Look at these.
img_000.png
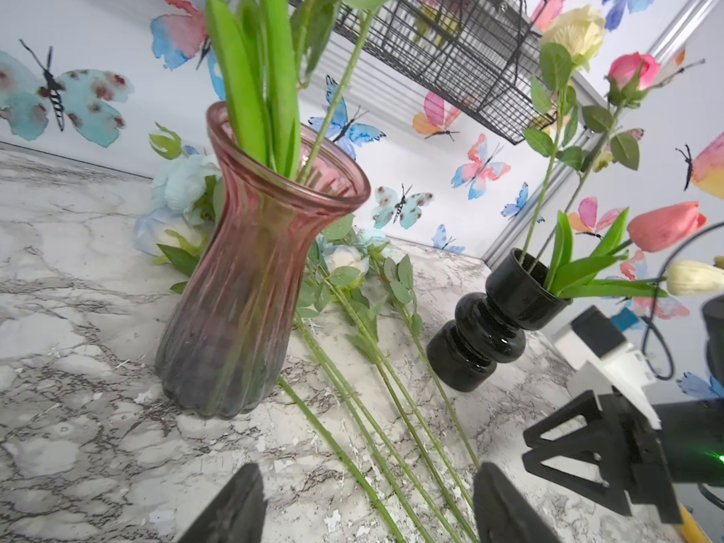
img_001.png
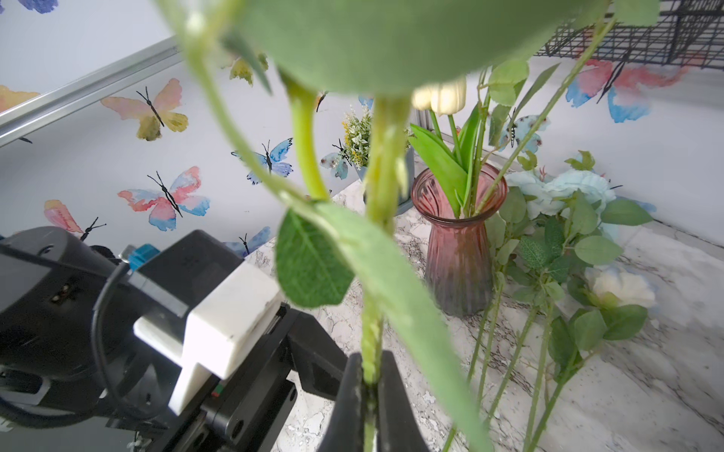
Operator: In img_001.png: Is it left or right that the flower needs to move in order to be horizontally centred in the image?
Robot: Left.
